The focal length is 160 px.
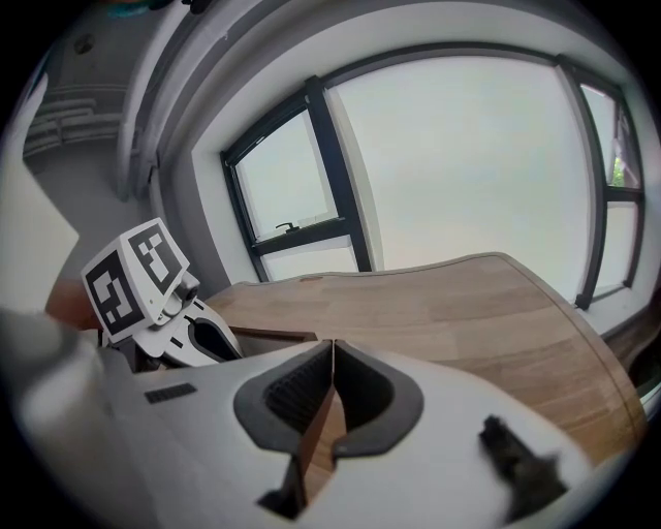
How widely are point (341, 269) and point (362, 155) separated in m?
0.692

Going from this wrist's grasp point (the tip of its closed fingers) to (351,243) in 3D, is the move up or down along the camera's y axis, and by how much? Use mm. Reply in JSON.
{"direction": "up", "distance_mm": 165}

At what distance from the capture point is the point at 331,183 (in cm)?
77.3

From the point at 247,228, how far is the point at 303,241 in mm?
554

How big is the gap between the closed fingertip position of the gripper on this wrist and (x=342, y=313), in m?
0.246

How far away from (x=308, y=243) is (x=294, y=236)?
11.4 centimetres

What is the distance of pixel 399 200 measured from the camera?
0.762 m

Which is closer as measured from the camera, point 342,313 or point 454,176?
point 342,313

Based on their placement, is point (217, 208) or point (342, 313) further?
point (217, 208)

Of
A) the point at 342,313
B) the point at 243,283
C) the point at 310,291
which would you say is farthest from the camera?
the point at 243,283

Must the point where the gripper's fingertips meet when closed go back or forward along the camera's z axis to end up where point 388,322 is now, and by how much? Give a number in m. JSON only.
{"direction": "forward", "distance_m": 0.164}

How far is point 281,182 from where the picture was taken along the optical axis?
3.213 feet

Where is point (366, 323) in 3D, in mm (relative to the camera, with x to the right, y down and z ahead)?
(64, 117, 287)

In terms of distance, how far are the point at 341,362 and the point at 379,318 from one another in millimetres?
219

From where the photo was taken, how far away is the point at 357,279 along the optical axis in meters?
0.498

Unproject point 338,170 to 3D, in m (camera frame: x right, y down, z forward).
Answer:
(0.026, -0.475, 0.731)

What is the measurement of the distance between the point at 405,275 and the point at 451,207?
22.24 inches

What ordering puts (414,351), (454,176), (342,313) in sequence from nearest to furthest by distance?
(414,351), (342,313), (454,176)

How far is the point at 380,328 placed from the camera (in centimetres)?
26.4

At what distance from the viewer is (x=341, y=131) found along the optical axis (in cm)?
67.6

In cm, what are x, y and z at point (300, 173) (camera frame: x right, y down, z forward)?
(-21.1, -57.9, 90.5)

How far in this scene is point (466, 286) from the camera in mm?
281

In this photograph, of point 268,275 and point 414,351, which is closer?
point 414,351

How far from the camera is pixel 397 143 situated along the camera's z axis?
650mm

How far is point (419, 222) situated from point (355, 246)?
37.3cm

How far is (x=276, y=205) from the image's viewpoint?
1068mm

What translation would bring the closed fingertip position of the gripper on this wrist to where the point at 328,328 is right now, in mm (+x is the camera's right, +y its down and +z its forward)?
(-2, 80, 200)
